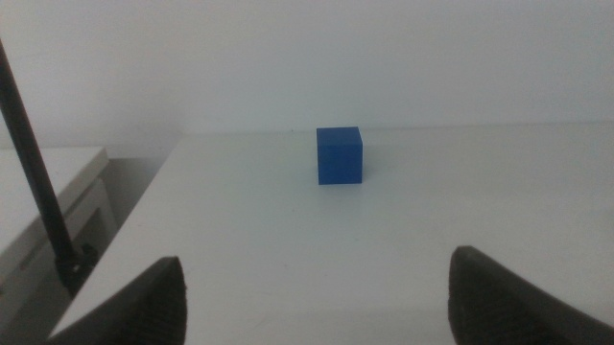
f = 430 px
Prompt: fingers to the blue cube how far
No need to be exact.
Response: Looks like 373 millimeters.

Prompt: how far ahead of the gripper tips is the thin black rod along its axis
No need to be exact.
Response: It's 317 millimeters.

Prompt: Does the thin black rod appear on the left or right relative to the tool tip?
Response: Left, judging by the image.

